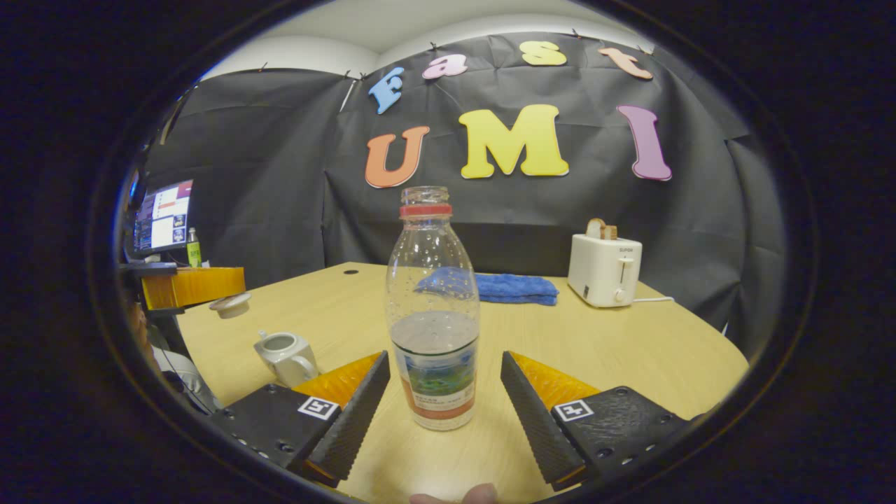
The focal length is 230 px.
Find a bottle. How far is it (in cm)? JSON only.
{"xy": [430, 281], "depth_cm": 12.0}
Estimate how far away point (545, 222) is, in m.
0.582
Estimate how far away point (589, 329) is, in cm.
32.4
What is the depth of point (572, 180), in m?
0.512
